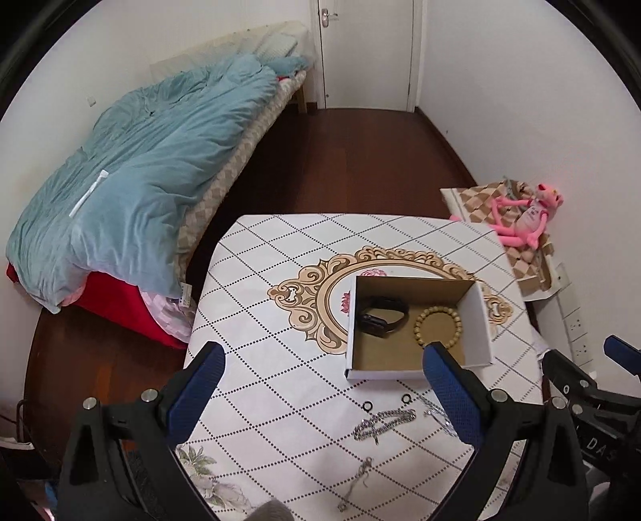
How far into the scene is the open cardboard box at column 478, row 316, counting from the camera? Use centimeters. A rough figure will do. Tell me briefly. 28 centimetres from the camera.
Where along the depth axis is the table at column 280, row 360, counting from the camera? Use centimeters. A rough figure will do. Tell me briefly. It's about 32 centimetres away.
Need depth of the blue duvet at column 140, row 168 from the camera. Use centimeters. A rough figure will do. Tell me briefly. Around 38 centimetres.
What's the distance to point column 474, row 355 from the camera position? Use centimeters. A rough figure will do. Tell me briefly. I'd say 27 centimetres.
